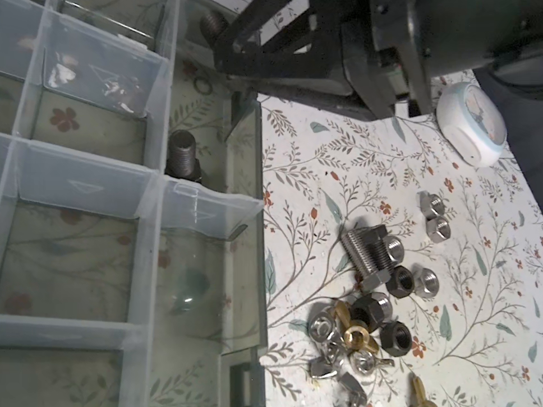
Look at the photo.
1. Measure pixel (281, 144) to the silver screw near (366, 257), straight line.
about 11.6 centimetres
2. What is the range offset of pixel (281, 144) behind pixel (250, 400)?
about 14.8 centimetres
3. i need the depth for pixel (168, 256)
about 24.1 centimetres
